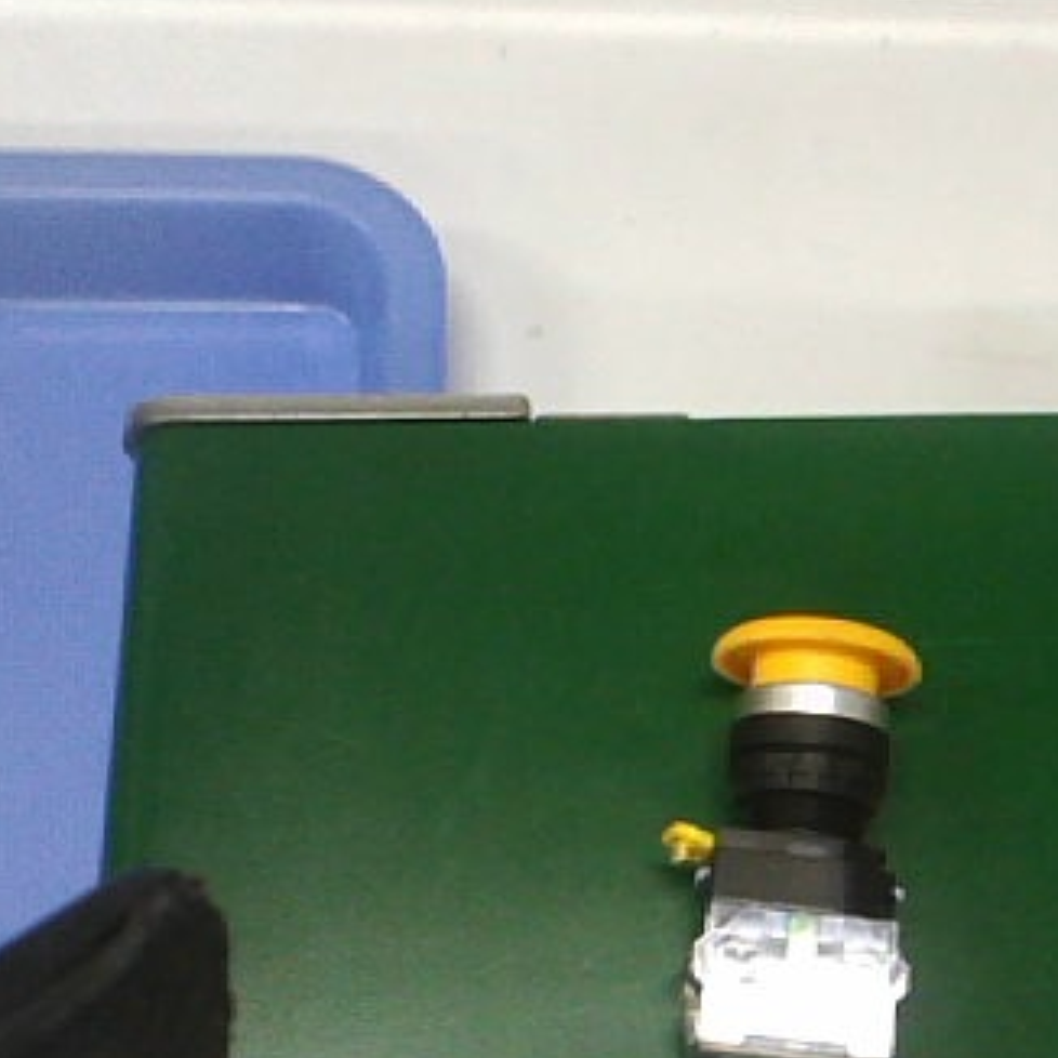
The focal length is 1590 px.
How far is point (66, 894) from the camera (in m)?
0.348
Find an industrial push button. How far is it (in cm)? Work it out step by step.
Pixel: (799, 971)
Endpoints: (666, 838), (877, 847)
Span in the image = sqrt((877 - 666)^2 + (847 - 838)^2) = 211 px
Actual span ≈ 3.9 cm
Depth = focal length * actual span / span in the image = 1590 * 3.9 / 211 = 29.4 cm
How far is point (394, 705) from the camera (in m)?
0.303
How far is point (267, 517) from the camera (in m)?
0.314
